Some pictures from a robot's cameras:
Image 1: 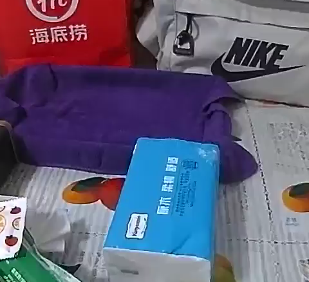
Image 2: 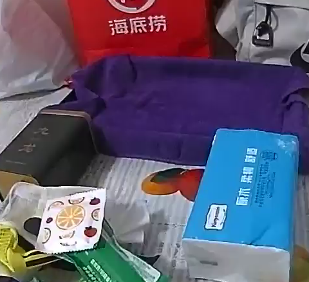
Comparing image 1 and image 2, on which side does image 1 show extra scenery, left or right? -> Right
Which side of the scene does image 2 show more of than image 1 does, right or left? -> Left
